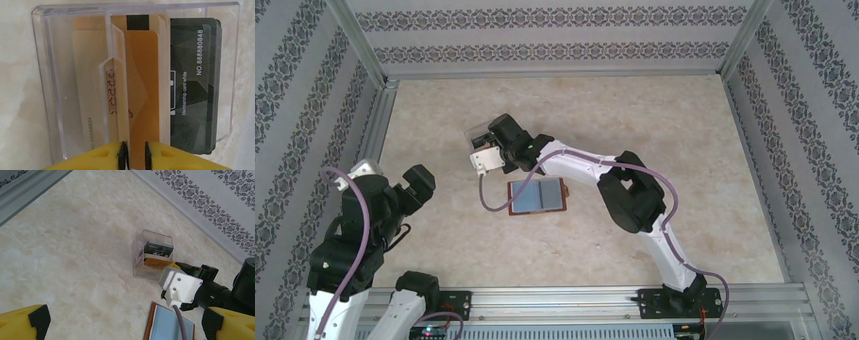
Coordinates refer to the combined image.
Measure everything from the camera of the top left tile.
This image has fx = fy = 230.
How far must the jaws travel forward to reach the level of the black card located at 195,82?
0.05 m in the pointing direction.
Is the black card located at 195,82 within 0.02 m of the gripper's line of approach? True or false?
false
